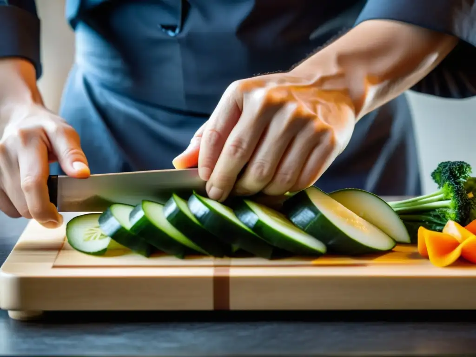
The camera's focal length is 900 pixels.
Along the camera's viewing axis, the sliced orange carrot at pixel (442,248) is 63.7 cm out.
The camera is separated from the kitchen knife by 71.1 cm.
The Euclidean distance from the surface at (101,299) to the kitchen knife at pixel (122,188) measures 13.0 cm.
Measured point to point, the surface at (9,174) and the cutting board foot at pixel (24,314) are 14.8 cm apart.
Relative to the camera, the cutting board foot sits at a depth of 59.9 cm.
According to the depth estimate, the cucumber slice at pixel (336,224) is 64.8 cm from the camera.
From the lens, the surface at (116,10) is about 85.5 cm away.
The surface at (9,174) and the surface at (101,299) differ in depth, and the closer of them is the surface at (101,299).
